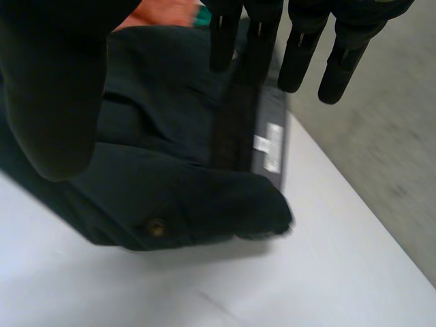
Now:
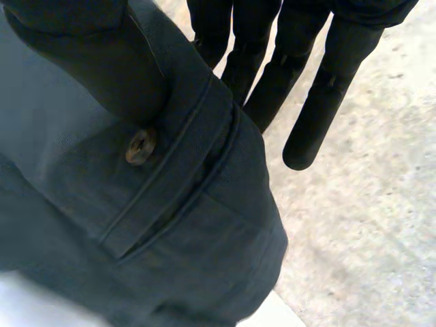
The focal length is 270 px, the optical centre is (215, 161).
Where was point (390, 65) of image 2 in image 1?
out of view
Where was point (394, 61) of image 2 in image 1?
out of view
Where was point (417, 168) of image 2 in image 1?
out of view
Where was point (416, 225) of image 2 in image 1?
out of view
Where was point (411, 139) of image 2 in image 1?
out of view
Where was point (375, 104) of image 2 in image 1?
out of view
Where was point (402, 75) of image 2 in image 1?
out of view
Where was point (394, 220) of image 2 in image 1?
out of view
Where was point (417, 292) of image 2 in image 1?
out of view
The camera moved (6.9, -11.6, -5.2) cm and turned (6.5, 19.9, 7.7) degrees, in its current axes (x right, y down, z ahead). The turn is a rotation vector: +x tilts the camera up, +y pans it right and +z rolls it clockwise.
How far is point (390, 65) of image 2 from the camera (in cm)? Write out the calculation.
Match in image 1: out of view, so can't triangulate
Estimated depth ≈ 58.0 cm
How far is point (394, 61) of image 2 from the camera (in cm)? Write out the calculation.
Match in image 1: out of view, so can't triangulate
Estimated depth ≈ 57.7 cm
